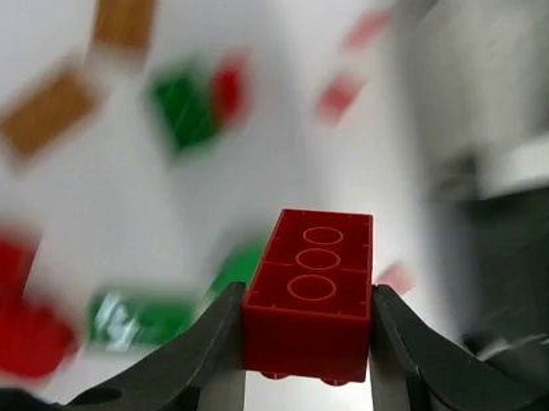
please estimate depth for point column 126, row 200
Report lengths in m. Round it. 0.32
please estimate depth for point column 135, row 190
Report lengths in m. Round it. 0.32
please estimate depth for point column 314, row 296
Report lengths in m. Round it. 0.13
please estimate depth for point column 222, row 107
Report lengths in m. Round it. 0.30
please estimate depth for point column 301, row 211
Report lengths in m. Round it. 0.17
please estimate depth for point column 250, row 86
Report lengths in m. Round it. 0.31
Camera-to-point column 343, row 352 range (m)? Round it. 0.12
